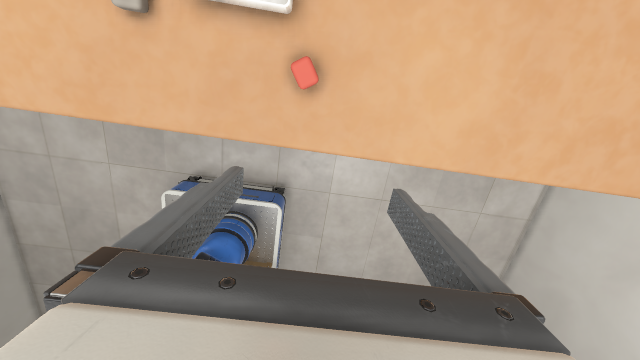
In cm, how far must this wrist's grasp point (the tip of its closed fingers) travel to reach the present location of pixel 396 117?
29.0

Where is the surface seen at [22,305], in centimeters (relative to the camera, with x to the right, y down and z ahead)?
(-189.5, 79.9, 151.6)

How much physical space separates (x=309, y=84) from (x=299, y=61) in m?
0.037

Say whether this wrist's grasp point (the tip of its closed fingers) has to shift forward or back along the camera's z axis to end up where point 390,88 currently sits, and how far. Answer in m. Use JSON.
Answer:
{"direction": "forward", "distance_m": 0.206}

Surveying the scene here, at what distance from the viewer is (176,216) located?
114 mm

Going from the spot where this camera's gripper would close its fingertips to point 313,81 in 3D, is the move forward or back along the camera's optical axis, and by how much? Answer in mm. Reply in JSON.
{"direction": "forward", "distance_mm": 177}

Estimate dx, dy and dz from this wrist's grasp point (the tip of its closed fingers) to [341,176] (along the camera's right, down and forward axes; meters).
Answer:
(0.120, -0.029, 1.105)

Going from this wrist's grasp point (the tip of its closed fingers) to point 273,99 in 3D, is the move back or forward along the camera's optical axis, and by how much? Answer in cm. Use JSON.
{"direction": "forward", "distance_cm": 21.0}

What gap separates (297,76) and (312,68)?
0.088ft

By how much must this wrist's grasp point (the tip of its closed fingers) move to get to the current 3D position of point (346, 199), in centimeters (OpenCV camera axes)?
(15.3, 10.2, 115.2)

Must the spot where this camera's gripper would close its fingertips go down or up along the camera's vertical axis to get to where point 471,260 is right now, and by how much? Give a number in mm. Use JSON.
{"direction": "down", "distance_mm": 30}

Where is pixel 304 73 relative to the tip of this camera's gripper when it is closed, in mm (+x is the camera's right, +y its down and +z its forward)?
(-23, -180, 172)

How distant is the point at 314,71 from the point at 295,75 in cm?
3.1

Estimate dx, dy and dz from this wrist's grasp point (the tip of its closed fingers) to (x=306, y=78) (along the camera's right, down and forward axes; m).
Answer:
(-0.020, -0.173, 0.175)

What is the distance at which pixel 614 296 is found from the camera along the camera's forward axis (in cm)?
101.1

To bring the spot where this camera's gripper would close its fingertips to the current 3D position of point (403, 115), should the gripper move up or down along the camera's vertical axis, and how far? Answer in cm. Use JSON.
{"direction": "up", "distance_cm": 12.6}

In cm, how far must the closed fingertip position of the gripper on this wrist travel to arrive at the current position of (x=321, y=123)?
25.1

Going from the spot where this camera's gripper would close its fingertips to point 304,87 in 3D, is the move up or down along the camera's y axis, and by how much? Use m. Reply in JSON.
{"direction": "up", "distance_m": 0.161}

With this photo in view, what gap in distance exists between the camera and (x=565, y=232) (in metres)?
1.229

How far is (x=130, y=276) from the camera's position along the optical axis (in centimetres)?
6.4
